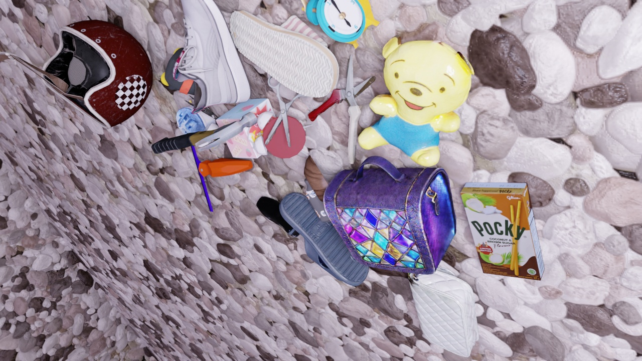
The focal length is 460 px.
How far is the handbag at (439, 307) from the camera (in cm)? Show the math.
Edges: (443, 268), (444, 349)
Physical size across the line of sight ≈ 17.4 cm
Size in pixels = √((444 − 443)² + (349 − 268)²) = 81 px
Distance = focal length × physical size ÷ size in pixels = 460 × 17.4 ÷ 81 = 98.8 cm
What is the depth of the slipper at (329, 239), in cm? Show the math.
Edges: (283, 197), (358, 285)
Physical size across the line of sight ≈ 27.0 cm
Size in pixels = √((358 − 283)² + (285 − 197)²) = 116 px
Distance = focal length × physical size ÷ size in pixels = 460 × 27.0 ÷ 116 = 107.1 cm
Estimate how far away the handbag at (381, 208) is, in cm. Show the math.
Edges: (327, 214), (455, 215)
Physical size across the line of sight ≈ 23.9 cm
Size in pixels = √((455 − 327)² + (215 − 214)²) = 128 px
Distance = focal length × physical size ÷ size in pixels = 460 × 23.9 ÷ 128 = 85.9 cm
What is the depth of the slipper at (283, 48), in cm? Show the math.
Edges: (229, 28), (338, 79)
Physical size across the line of sight ≈ 21.5 cm
Size in pixels = √((338 − 229)² + (79 − 28)²) = 120 px
Distance = focal length × physical size ÷ size in pixels = 460 × 21.5 ÷ 120 = 82.4 cm
